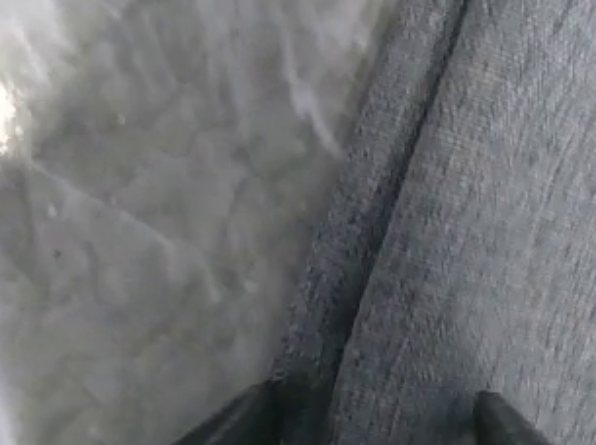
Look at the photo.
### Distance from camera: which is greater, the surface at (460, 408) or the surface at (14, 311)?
surface at (460, 408)

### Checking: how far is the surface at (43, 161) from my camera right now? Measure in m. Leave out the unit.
0.136

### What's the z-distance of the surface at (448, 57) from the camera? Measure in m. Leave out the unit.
0.147

